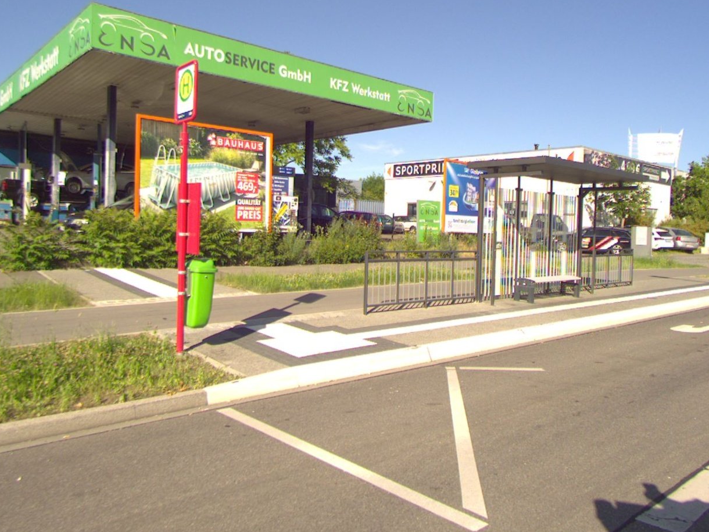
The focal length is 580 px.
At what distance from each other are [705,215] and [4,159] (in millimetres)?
49647

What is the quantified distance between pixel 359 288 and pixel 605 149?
3269cm

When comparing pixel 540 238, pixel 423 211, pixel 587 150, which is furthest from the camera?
pixel 587 150

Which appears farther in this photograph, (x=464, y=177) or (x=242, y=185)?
(x=464, y=177)

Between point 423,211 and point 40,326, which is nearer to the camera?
point 40,326

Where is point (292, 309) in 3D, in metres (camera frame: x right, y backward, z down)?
(-0.98, -9.13, 0.65)

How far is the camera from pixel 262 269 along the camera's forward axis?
14.4m

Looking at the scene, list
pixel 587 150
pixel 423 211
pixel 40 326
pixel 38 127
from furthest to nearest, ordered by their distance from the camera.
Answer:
pixel 587 150 > pixel 38 127 > pixel 423 211 > pixel 40 326

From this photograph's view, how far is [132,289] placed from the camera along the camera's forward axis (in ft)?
34.1

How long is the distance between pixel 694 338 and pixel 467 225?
14.1 m

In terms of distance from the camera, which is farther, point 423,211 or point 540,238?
point 423,211

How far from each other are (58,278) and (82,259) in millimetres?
1729

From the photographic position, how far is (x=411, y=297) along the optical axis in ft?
32.7

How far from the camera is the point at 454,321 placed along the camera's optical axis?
8711 mm

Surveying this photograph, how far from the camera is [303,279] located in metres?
12.4

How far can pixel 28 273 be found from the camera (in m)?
11.5

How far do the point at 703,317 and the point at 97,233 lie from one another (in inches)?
502

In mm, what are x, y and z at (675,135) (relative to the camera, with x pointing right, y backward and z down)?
(43566, -78135, -17083)

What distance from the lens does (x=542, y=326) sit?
8.91m

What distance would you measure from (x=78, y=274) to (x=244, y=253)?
4734 mm

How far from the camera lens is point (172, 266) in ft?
45.3

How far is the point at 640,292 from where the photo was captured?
13.3 m

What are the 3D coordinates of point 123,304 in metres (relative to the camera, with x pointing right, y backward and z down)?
(-3.57, -8.90, 0.57)
